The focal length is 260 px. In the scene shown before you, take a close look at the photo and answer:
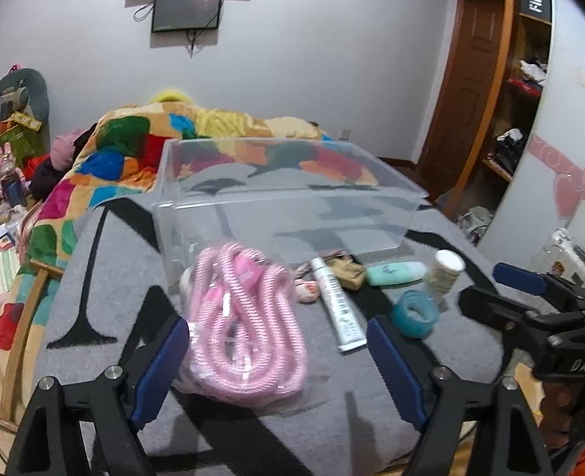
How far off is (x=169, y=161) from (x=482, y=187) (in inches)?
67.07

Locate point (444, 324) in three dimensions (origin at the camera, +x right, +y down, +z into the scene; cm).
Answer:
(14.0, 7.7, 20.1)

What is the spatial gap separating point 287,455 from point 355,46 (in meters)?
2.128

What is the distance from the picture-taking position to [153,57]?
113.5 centimetres

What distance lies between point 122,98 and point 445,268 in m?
1.801

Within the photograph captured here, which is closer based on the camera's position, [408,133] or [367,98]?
[367,98]

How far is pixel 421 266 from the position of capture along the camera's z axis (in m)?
0.247

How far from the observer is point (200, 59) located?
1.271 meters

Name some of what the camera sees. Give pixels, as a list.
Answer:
- cable (242,314)

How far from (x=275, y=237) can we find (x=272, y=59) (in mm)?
1690

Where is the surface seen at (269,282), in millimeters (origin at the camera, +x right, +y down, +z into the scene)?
(-15, 29, 173)

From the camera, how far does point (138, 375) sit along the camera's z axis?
0.063 metres

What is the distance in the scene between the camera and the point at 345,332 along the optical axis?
0.177 m

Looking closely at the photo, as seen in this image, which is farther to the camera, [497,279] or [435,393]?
[497,279]

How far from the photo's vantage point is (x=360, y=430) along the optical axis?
124mm

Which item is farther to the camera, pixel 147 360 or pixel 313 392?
pixel 313 392

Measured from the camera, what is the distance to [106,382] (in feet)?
0.179

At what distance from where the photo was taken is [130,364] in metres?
0.067
